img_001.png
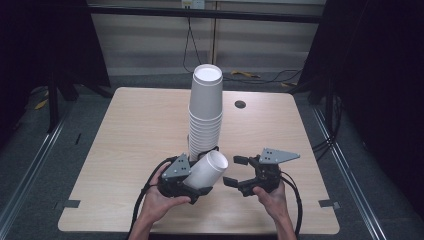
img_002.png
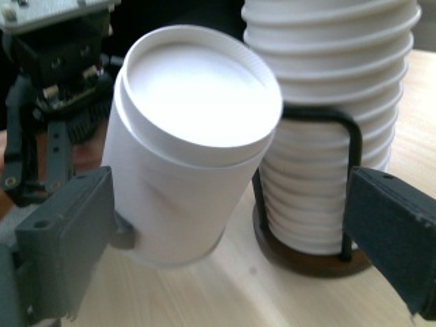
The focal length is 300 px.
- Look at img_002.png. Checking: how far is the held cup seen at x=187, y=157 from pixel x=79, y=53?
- 121 mm.
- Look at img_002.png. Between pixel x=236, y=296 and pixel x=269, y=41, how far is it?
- 173 mm.
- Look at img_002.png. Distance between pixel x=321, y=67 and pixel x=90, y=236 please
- 124 mm.
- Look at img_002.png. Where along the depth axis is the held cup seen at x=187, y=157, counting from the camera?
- 94 mm.
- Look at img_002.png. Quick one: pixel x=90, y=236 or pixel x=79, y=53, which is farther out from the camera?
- Pixel x=79, y=53.
